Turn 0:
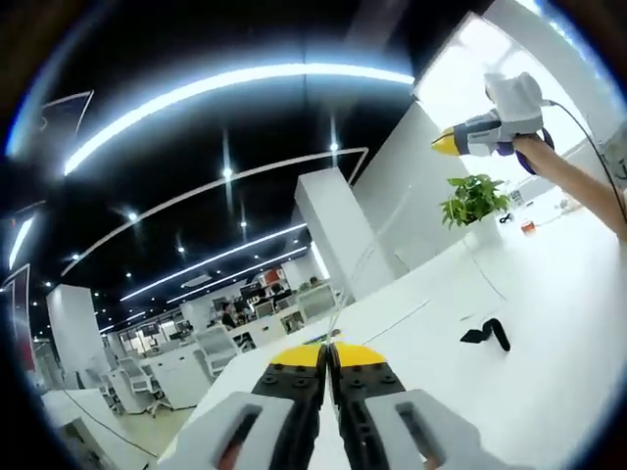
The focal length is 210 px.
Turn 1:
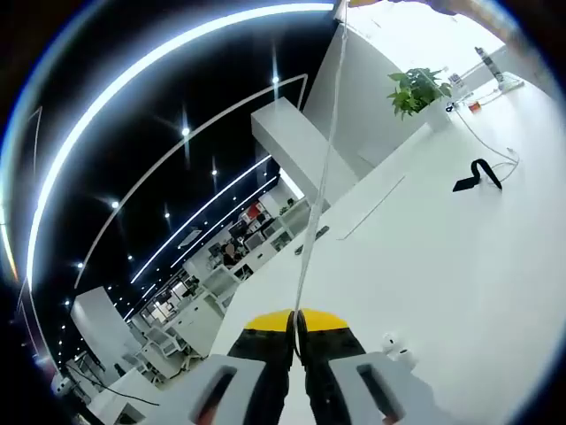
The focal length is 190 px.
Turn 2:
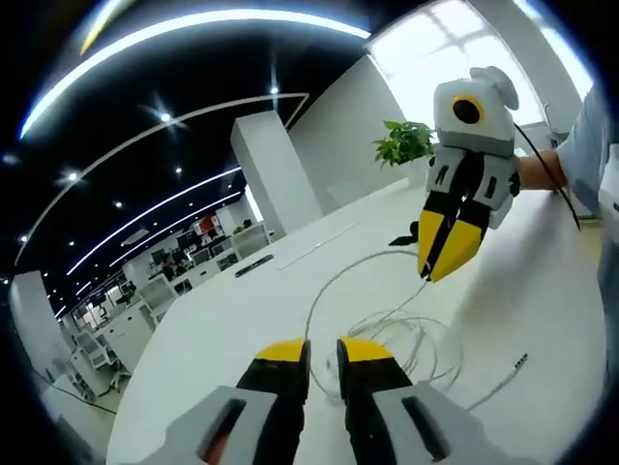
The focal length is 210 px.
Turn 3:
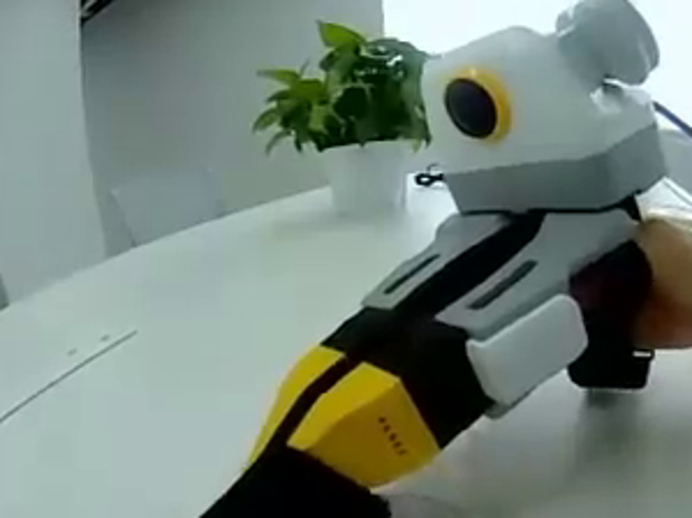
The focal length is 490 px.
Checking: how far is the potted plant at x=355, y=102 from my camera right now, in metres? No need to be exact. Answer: The camera sees the potted plant at x=355, y=102 at a depth of 0.8 m.
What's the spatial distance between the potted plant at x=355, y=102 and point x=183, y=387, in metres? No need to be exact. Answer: The estimated distance from point x=183, y=387 to the potted plant at x=355, y=102 is 0.6 m.
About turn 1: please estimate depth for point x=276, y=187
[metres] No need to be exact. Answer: From where the picture was taken, point x=276, y=187 is about 5.0 m away.
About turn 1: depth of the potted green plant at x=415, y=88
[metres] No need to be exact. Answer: The photo places the potted green plant at x=415, y=88 at a depth of 0.5 m.
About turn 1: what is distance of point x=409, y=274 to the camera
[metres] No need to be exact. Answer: From where the picture was taken, point x=409, y=274 is about 0.2 m away.
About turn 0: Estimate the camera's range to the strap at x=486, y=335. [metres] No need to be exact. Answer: The estimated depth of the strap at x=486, y=335 from the camera is 0.2 m.
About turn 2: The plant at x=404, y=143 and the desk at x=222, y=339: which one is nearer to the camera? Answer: Looking at the plant at x=404, y=143 and the desk at x=222, y=339, the camera sits closer to the desk.
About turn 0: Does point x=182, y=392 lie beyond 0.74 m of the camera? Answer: Yes
